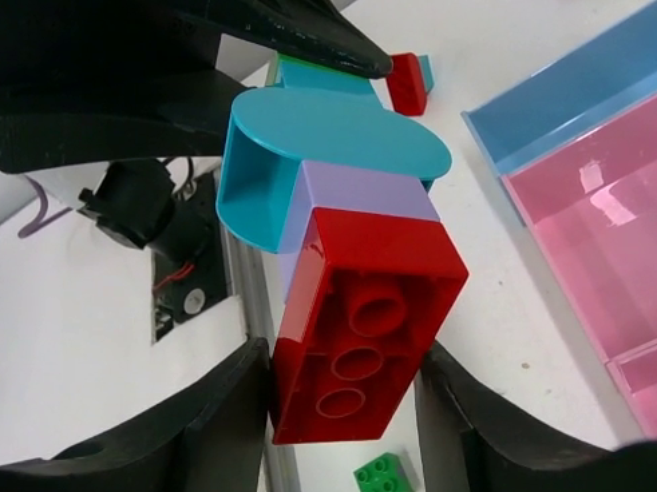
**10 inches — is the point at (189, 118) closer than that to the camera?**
Yes.

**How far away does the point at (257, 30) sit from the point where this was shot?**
~7 inches.

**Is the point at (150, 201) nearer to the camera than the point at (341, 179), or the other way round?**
The point at (341, 179).

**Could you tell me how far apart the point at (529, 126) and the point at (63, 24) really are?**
~14 inches.

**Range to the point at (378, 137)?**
~6 inches.

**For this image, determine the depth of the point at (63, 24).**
~7 inches.

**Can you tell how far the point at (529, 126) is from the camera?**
~17 inches.

